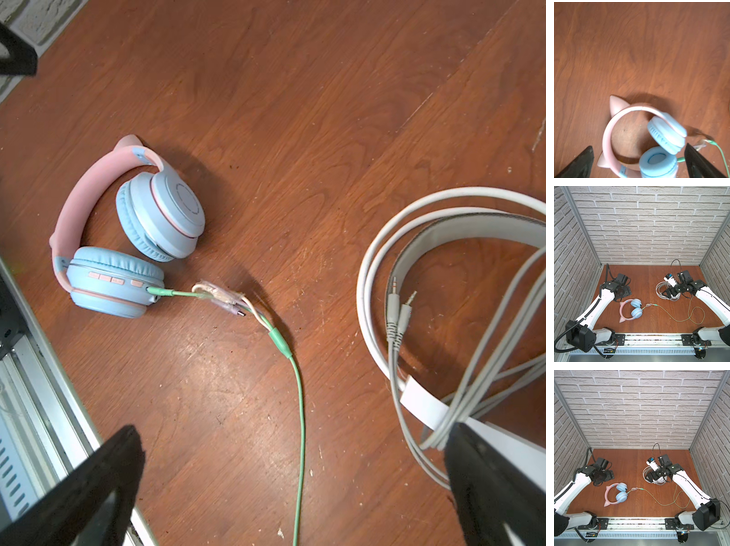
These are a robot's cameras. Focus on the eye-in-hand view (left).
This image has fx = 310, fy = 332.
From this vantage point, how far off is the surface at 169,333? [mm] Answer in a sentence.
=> The camera sees the surface at 169,333 at a depth of 346 millimetres.
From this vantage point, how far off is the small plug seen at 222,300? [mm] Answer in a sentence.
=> The camera sees the small plug seen at 222,300 at a depth of 295 millimetres.
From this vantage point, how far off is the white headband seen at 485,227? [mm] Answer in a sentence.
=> The camera sees the white headband seen at 485,227 at a depth of 237 millimetres.
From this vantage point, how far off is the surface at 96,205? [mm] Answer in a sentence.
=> The camera sees the surface at 96,205 at a depth of 412 millimetres.
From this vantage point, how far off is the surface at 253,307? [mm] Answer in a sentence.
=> The camera sees the surface at 253,307 at a depth of 305 millimetres.
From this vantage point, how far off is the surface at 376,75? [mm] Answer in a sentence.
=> The camera sees the surface at 376,75 at a depth of 322 millimetres.
